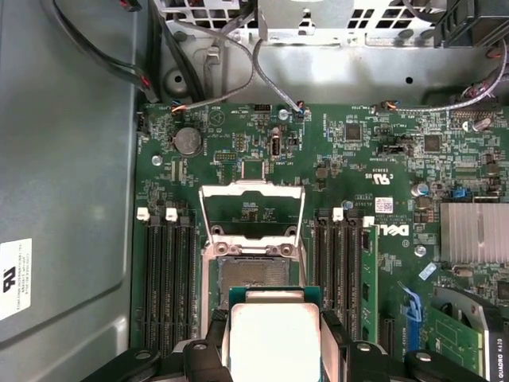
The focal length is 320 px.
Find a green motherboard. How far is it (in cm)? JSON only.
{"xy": [386, 167], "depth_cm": 23.2}
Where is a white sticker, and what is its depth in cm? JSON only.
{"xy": [14, 252], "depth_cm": 12.7}
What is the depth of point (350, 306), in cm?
22.3
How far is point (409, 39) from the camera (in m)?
0.251
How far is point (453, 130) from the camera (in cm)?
23.1
